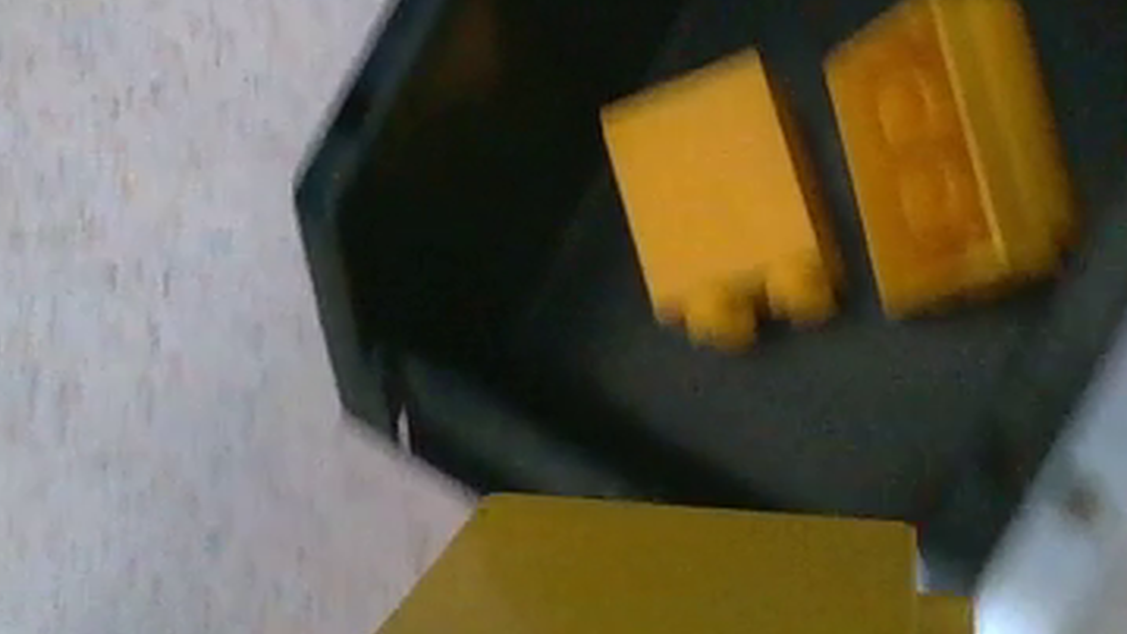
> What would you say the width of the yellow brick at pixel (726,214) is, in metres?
0.033 m.
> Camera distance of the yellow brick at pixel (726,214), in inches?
8.6 in.
